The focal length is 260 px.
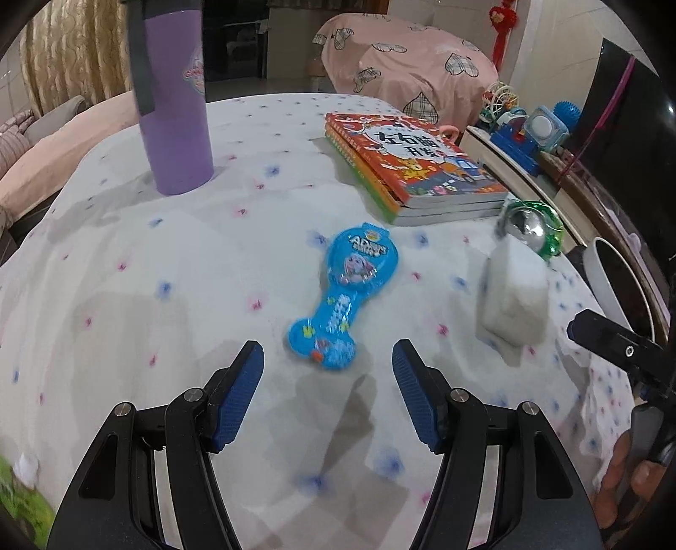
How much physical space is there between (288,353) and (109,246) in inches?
6.71

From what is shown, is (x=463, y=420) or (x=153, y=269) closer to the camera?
(x=463, y=420)

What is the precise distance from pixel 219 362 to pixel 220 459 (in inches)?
2.04

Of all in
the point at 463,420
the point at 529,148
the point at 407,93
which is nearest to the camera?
the point at 463,420

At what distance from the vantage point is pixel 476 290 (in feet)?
0.562

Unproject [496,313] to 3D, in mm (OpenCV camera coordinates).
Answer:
(111, 23, 141)

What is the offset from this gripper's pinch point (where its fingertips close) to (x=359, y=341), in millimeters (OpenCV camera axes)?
(19, 0, 10)

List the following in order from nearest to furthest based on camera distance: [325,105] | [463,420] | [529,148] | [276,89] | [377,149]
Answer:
[463,420], [377,149], [325,105], [529,148], [276,89]

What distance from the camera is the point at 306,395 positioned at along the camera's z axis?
0.396ft

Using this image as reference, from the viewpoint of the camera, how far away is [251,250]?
0.169 m

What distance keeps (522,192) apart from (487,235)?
98.3 cm

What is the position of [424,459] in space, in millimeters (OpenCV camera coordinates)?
(51, 93, 103)

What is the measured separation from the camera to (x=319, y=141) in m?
0.275

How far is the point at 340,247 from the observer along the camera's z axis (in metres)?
0.165

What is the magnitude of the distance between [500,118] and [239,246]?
1.443 meters

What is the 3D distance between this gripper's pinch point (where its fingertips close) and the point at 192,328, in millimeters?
75

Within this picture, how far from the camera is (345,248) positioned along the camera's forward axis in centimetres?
16.3

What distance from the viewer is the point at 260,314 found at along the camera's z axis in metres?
0.144

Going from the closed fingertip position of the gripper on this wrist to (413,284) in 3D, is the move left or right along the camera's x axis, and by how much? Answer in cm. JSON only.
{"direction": "right", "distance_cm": 5.9}

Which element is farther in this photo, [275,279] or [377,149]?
[377,149]

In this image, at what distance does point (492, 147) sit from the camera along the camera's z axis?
36.91 inches

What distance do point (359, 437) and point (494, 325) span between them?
0.112 meters

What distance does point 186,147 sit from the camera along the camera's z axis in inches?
6.96

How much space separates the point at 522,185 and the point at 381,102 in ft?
2.763

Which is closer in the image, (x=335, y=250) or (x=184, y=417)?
(x=184, y=417)

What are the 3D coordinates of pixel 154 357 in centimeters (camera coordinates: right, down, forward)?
(-9.6, 4.5, 11.9)

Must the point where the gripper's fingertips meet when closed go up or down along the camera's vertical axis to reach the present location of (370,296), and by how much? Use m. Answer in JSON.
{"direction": "up", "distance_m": 0.023}
